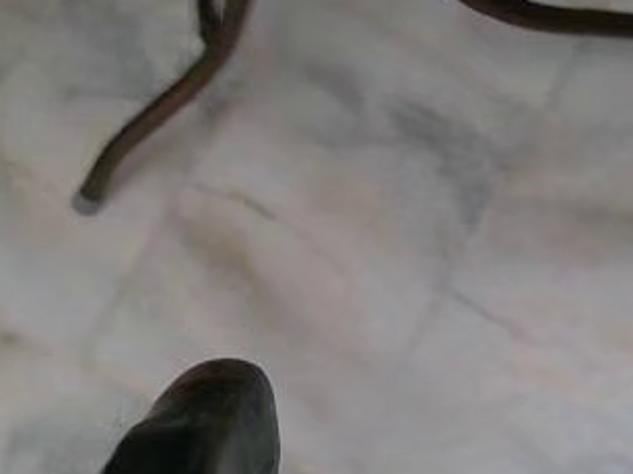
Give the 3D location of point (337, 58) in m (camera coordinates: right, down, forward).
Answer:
(0.022, -0.177, 0.856)

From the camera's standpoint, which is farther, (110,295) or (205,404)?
(110,295)

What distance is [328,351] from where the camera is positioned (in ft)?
2.404

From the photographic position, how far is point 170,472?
6.8cm

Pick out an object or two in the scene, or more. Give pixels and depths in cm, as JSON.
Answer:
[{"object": "marble floor", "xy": [551, 246], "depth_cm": 71.4}]

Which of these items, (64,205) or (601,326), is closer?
(601,326)

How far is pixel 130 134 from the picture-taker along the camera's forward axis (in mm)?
766

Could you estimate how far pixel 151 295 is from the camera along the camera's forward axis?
80.8cm

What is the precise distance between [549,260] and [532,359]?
9.0cm

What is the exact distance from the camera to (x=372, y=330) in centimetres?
72.9

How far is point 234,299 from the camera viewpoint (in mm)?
781

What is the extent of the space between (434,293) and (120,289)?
0.307 meters

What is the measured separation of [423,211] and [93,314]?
0.333m

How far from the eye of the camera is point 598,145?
742 mm

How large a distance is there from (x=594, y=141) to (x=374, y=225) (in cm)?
21.4

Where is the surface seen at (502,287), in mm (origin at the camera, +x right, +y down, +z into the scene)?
(162, 44, 711)

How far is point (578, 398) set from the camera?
656mm

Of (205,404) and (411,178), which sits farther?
(411,178)
